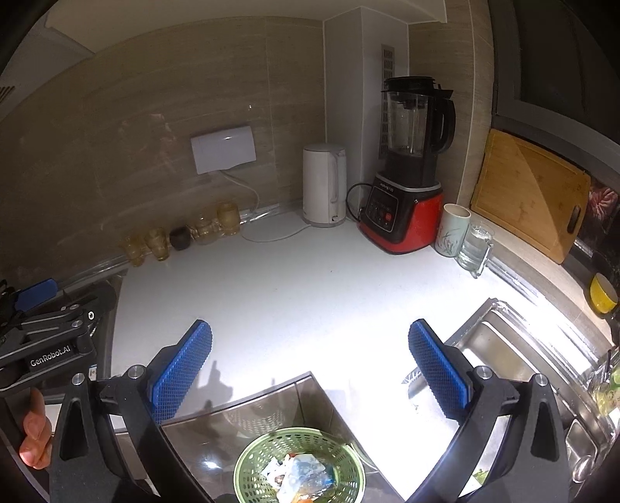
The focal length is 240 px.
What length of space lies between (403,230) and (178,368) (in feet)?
2.02

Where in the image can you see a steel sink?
(515, 356)

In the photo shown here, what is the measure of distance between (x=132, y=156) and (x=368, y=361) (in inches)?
31.83

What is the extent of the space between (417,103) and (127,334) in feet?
2.95

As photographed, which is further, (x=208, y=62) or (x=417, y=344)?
(x=208, y=62)

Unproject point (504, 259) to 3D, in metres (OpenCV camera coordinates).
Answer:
(0.566, 0.015, 0.521)

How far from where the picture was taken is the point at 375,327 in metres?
0.46

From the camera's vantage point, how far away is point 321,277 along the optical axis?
0.59 metres

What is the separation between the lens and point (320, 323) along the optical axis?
0.47m

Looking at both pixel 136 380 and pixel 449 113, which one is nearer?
pixel 136 380

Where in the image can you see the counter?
(290,290)

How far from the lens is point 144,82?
42.5 centimetres

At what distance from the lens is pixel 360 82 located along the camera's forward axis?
552mm

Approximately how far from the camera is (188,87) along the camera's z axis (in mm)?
506

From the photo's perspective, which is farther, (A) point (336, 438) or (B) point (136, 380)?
(A) point (336, 438)

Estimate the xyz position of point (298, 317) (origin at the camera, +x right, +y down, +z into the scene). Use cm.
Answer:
(-2.2, 13.1, 48.8)

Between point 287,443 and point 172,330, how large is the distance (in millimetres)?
398

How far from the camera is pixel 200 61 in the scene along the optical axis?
473 millimetres

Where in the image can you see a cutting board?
(531, 194)

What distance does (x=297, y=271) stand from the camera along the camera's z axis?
60.7 cm
